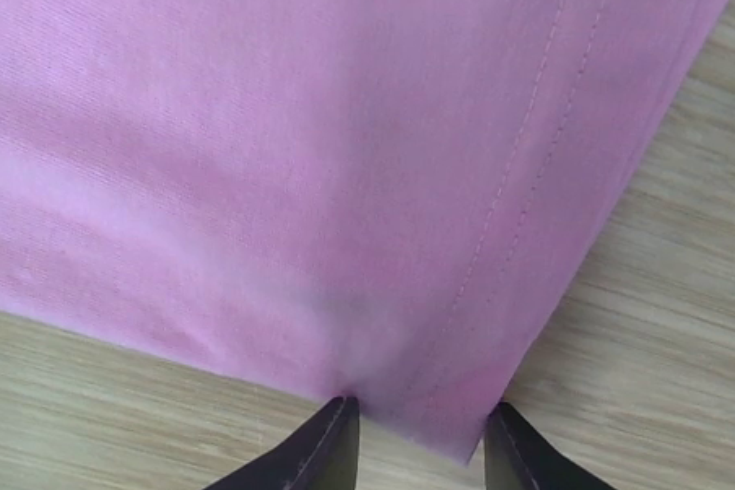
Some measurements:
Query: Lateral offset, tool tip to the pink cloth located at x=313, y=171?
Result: left by 19 mm
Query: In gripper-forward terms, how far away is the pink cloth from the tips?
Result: 20 mm
